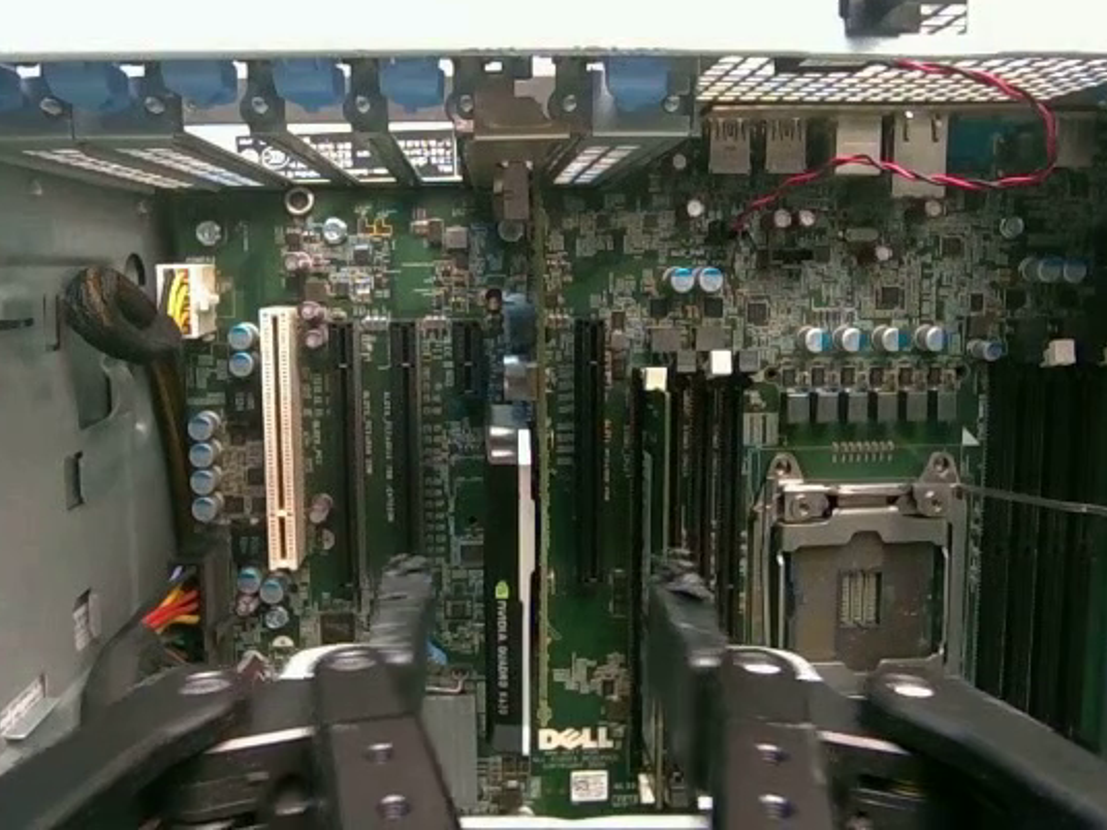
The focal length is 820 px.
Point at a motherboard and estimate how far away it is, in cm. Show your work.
Position in the image: (610, 380)
Edges: (213, 529), (990, 417)
Size in the image = sqrt((990 - 213)**2 + (529 - 417)**2) = 785 px
Physical size ~ 27.0 cm
Depth = focal length * physical size / size in the image = 820 * 27.0 / 785 = 28.2 cm
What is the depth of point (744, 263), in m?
0.273
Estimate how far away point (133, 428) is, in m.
0.249
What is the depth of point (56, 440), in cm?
20.7
